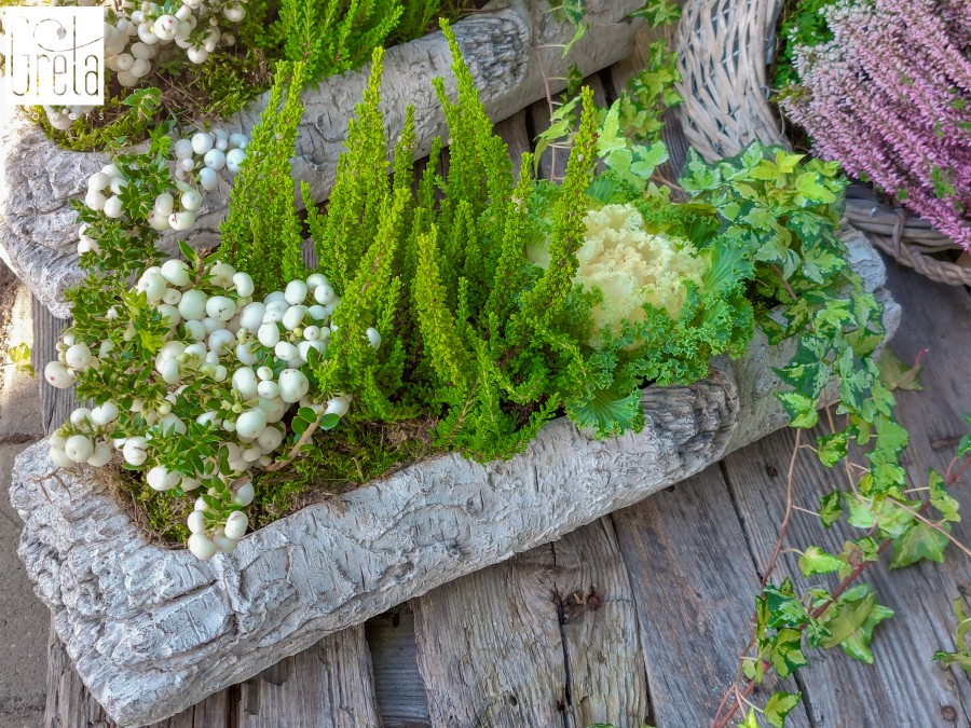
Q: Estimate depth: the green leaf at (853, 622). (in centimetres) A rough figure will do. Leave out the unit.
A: 52
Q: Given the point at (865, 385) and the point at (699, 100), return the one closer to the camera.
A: point at (865, 385)
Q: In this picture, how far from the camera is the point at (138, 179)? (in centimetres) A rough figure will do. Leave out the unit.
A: 49
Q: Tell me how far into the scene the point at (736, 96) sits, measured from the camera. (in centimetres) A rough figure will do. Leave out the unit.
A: 62
